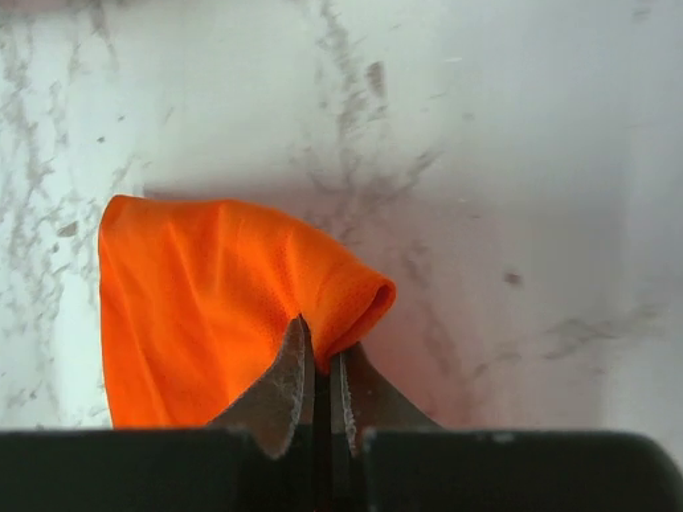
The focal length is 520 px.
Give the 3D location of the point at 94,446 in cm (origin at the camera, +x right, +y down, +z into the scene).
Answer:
(-1.6, 1.2, 3.3)

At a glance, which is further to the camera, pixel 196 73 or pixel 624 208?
pixel 196 73

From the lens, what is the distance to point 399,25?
201mm

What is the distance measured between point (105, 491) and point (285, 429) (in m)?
0.046

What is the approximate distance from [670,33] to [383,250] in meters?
0.120

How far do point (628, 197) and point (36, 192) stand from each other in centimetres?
35.6

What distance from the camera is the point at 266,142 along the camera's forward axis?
9.51 inches

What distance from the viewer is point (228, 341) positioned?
20.5 centimetres

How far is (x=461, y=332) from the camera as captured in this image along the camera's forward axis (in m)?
0.203

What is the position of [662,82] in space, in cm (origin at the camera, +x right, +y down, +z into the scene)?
(9.8, -5.3, 15.9)

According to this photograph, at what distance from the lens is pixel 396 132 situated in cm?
20.7

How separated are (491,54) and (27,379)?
1.307 feet

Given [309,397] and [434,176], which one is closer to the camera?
[309,397]

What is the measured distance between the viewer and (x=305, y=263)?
14.5cm

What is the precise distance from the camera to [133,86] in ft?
0.938

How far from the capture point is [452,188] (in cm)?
19.8

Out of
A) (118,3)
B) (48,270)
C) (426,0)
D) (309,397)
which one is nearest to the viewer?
(309,397)

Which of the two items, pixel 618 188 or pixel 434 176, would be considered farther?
pixel 434 176

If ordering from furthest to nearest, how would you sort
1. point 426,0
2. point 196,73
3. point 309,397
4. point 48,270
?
point 48,270
point 196,73
point 426,0
point 309,397

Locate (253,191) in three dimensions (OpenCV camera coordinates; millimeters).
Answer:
(-42, -31, 249)

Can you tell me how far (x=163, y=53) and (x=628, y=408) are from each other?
0.871 ft

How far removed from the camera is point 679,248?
162mm

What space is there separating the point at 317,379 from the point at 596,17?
148 mm
